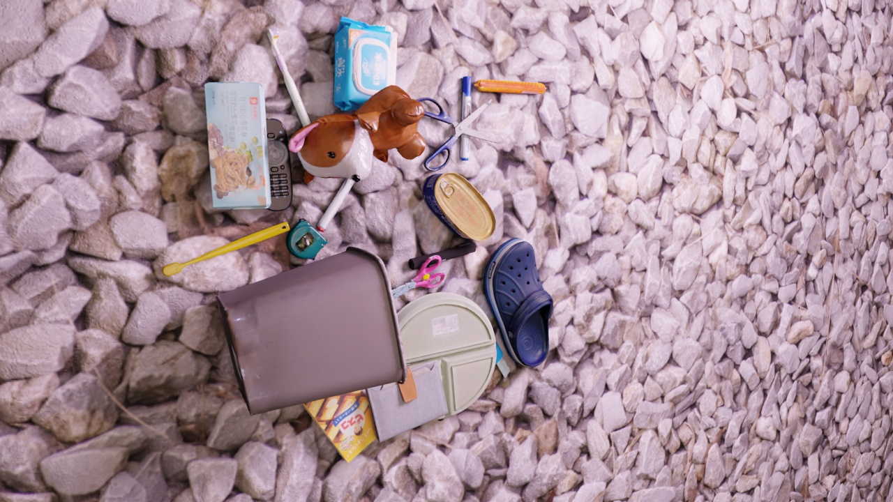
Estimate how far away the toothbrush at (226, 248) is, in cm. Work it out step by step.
Edge pixels: (162, 273), (289, 225)
Actual span across the view ≈ 19.7 cm
Span in pixels = √((289 − 162)² + (273 − 225)²) = 136 px
Focal length ≈ 640 px
Depth = focal length × actual span ÷ span in pixels = 640 × 19.7 ÷ 136 = 92.7 cm
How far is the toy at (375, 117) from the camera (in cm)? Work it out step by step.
Edge pixels: (302, 167), (425, 112)
Actual span across the view ≈ 19.8 cm
Span in pixels = √((425 − 302)² + (167 − 112)²) = 135 px
Depth = focal length × actual span ÷ span in pixels = 640 × 19.8 ÷ 135 = 93.9 cm
